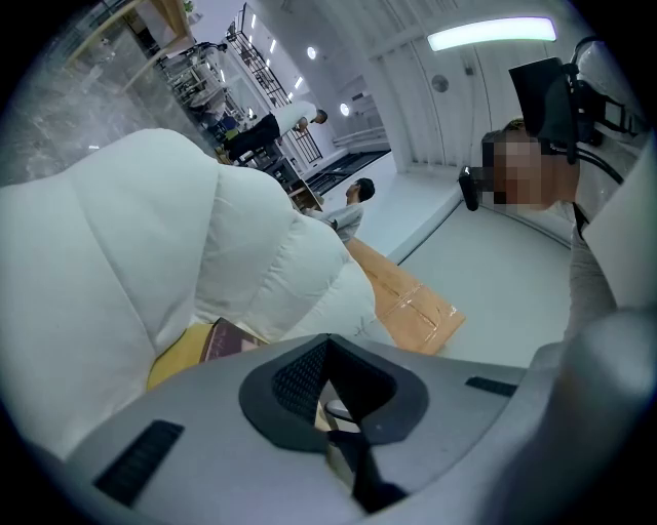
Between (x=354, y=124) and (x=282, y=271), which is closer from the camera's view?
(x=282, y=271)

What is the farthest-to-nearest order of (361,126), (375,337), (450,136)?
(361,126)
(450,136)
(375,337)

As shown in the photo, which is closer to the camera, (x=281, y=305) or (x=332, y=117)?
(x=281, y=305)

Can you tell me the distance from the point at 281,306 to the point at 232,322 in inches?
4.51

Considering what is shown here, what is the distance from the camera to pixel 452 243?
52.77 inches

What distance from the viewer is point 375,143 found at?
4640mm

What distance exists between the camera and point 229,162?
4.778ft

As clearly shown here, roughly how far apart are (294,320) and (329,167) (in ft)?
22.23

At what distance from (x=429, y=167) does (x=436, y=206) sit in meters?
0.96

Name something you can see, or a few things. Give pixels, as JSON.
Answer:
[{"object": "book", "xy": [228, 339]}]

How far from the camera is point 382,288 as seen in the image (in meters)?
1.17

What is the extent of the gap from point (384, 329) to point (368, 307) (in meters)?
0.11

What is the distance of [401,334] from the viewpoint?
883 millimetres

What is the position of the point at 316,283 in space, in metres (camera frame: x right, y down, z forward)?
(-0.029, 0.060, 0.395)

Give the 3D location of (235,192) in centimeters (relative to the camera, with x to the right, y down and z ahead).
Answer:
(-15.5, -11.5, 22.6)

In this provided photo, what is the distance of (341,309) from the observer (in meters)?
0.42

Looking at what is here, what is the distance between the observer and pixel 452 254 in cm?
127.2

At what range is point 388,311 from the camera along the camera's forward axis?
1.03m
